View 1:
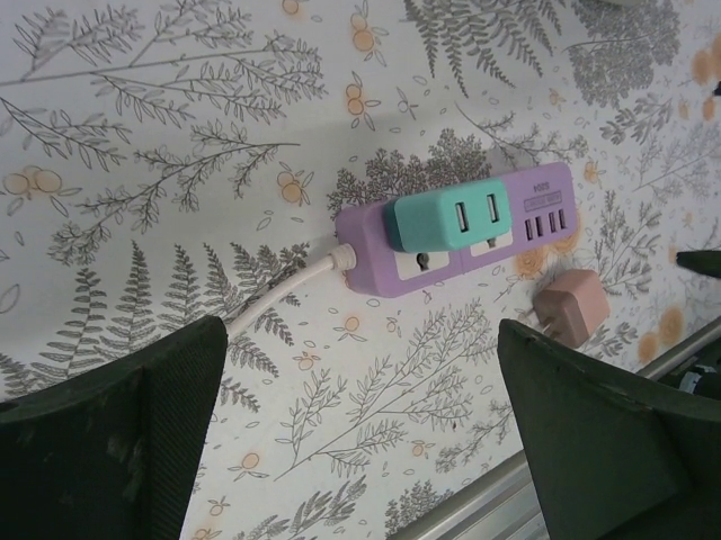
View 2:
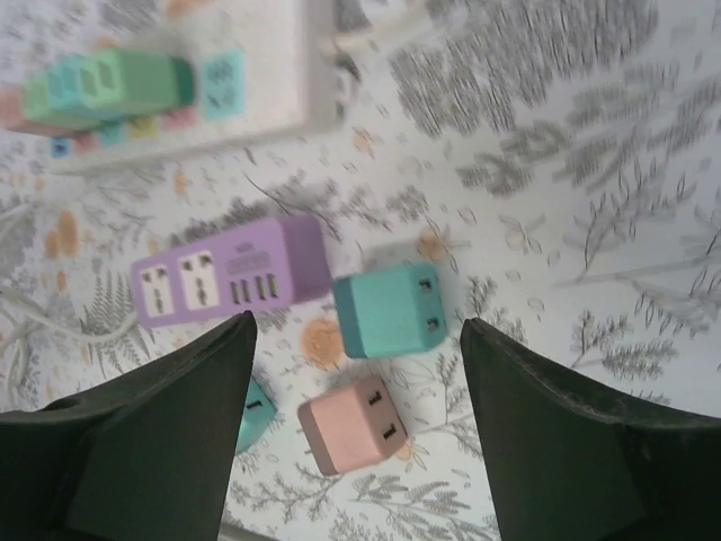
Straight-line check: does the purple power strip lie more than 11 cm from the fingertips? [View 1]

yes

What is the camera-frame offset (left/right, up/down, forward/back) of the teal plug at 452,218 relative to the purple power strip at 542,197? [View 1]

7.6 cm to the left, 2.4 cm down, 9.1 cm back

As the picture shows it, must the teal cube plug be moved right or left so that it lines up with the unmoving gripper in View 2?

right

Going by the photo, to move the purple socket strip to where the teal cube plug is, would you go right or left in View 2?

left

